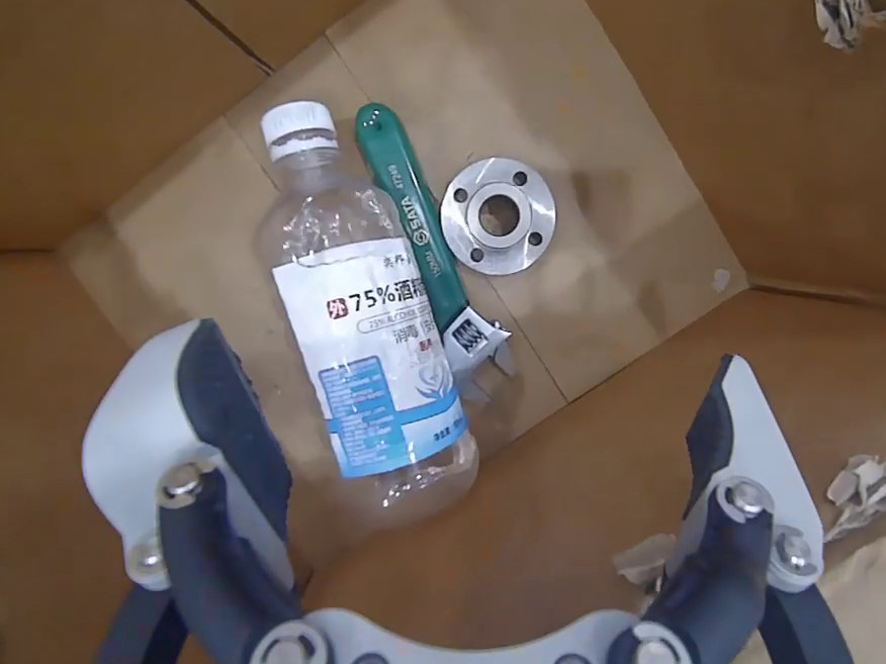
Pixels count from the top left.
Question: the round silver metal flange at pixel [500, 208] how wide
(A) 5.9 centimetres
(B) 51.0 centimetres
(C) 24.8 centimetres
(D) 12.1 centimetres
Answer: A

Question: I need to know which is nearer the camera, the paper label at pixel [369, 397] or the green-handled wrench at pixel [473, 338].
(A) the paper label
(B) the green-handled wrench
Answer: A

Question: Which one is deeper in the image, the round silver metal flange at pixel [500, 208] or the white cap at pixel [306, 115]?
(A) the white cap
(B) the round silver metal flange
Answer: B

